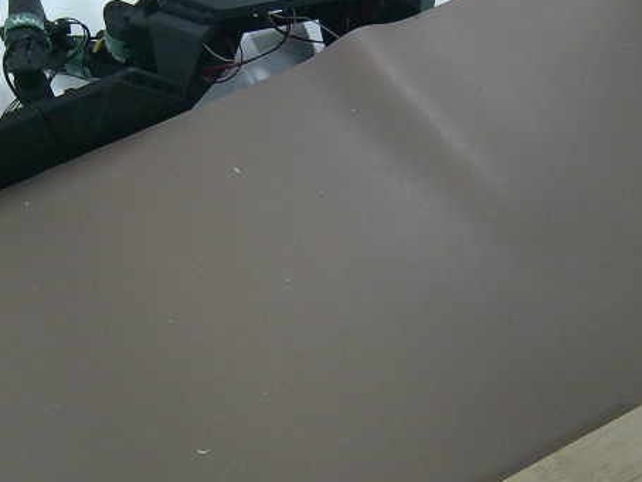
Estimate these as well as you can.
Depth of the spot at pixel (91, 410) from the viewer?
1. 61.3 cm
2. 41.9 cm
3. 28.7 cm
2. 41.9 cm
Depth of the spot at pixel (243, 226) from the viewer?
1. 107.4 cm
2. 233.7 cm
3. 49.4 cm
3. 49.4 cm
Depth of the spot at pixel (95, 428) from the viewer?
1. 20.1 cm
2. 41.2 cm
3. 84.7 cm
2. 41.2 cm
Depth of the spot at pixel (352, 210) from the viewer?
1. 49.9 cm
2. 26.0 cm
1. 49.9 cm
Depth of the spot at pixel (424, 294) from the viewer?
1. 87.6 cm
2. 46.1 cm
2. 46.1 cm
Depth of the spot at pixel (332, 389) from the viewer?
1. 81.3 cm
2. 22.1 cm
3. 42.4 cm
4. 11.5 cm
3. 42.4 cm
